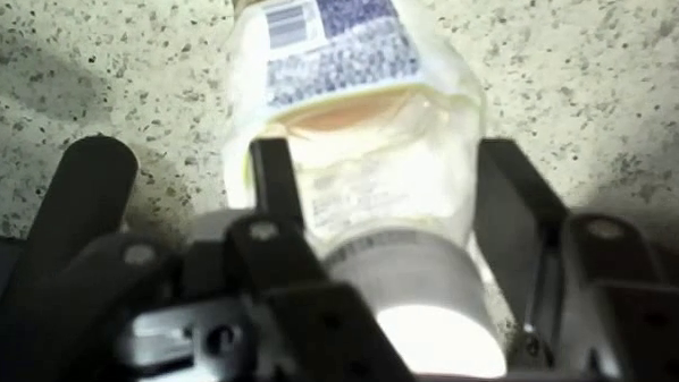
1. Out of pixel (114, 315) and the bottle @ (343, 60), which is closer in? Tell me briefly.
Pixel (114, 315), by the look of it.
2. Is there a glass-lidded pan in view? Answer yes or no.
no
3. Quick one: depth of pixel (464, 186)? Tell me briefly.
Depth: 18.9 cm.
